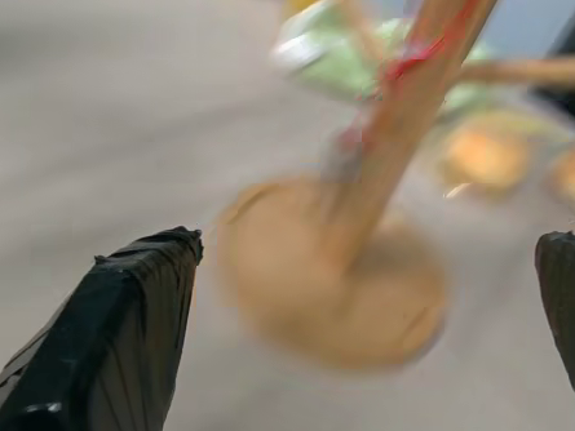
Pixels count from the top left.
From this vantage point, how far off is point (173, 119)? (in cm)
32.2
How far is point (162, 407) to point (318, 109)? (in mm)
326
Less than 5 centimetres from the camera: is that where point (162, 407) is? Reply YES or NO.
NO
